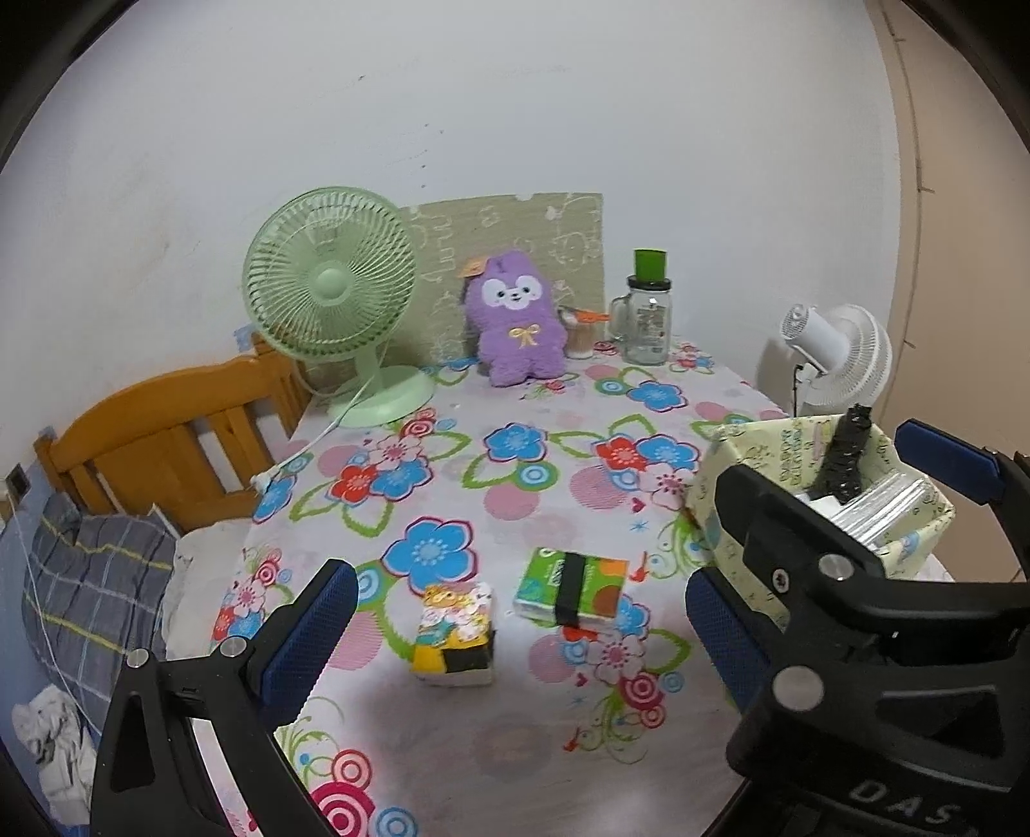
Which side of the green fan, left or right from the camera's view, can a gripper come in from sideways with no risk of bumping the purple plush? Format: JSON -> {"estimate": "left"}
If arms enter from the left and right edges of the photo and the nearer arm always does the grasp, should the right arm take the green fan? Format: JSON -> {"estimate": "no"}
If a portrait-mode effect kept the foreground crisp and blurred the background, which of the green fan or the purple plush would end up sharper? Format: JSON -> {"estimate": "the green fan"}
If the camera moved only as far as the purple plush is away, would it still fall short of the green fan? Format: JSON -> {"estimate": "no"}
